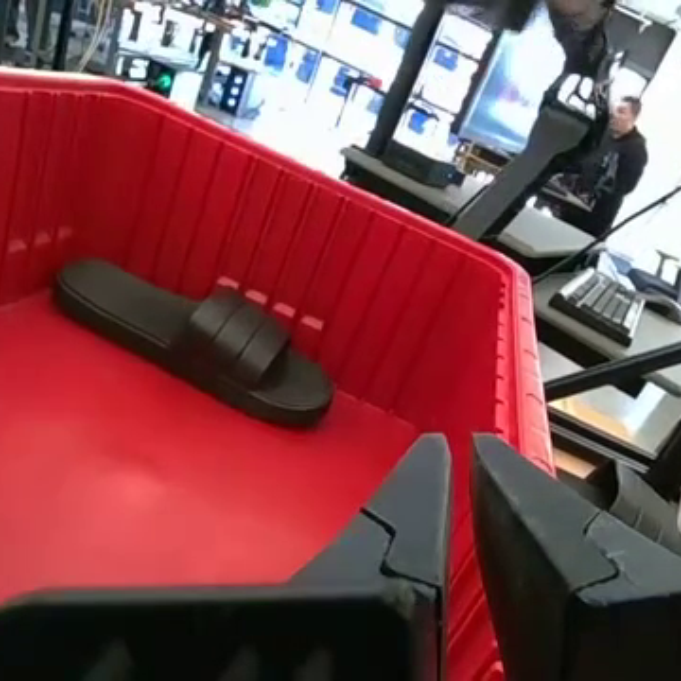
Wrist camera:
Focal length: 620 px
Euclidean distance to the black slide near (214, 339) from fingertips: 38.9 centimeters.
